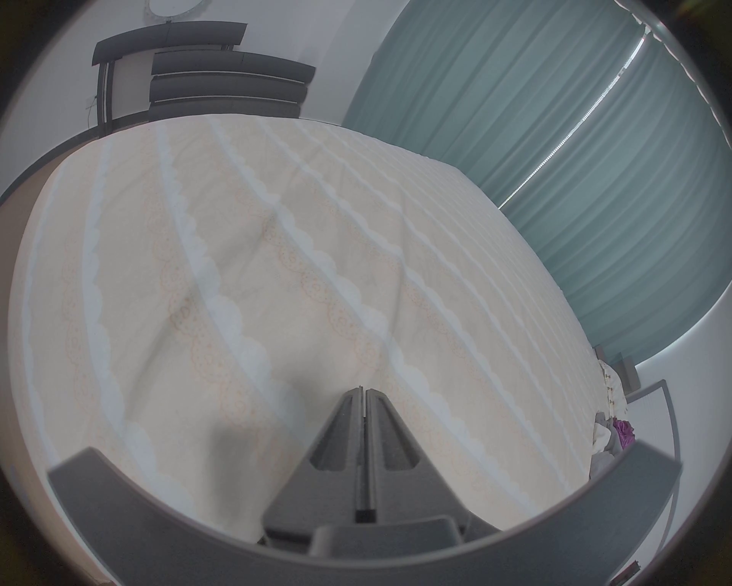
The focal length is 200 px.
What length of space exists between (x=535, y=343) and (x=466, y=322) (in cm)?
20.1

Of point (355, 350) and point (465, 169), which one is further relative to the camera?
point (465, 169)

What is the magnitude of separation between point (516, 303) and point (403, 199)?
0.879 ft

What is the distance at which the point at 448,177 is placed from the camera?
0.640m

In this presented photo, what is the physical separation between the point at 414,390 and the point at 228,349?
4.72 inches

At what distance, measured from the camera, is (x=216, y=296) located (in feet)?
0.327

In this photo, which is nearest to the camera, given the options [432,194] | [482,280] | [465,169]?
[482,280]

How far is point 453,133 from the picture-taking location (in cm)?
111.9

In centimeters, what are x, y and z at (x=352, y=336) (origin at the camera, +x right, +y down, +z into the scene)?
(-0.8, 2.9, 12.8)

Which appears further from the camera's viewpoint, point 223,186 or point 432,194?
point 432,194

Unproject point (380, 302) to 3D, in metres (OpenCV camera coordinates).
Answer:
(0.012, 0.007, 0.154)

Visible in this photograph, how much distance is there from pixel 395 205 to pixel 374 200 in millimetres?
38

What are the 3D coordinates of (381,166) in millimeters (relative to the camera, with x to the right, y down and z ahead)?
(30, -244, 341)

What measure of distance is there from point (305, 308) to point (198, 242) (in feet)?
0.295

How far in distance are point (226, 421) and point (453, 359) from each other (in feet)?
0.553

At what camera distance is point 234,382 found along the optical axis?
0.084 m

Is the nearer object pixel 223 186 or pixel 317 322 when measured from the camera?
pixel 317 322

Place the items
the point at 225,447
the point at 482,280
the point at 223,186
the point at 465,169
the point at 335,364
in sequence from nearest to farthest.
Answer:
the point at 225,447
the point at 335,364
the point at 223,186
the point at 482,280
the point at 465,169

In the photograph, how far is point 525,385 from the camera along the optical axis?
7.67 inches

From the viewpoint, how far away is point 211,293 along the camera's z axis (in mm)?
99

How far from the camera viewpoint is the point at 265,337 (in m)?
0.103

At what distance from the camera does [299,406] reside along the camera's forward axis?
9.3cm

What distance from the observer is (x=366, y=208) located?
0.225 metres
